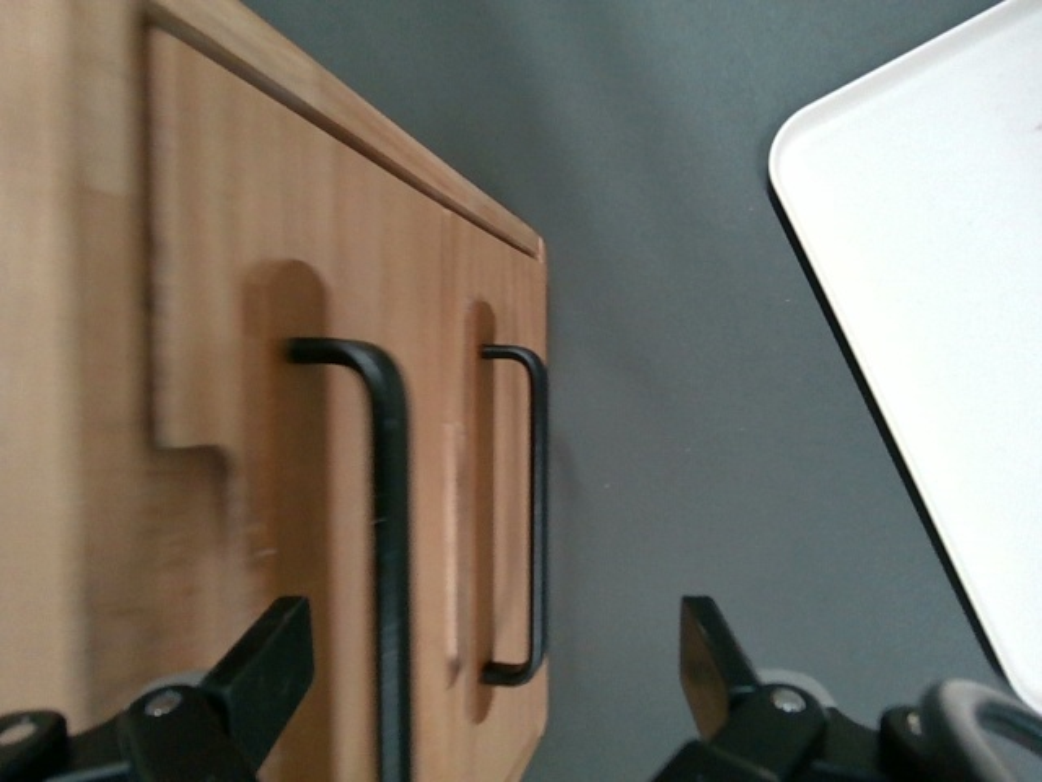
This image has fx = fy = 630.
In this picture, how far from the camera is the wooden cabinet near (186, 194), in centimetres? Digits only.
13

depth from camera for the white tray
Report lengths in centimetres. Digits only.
35

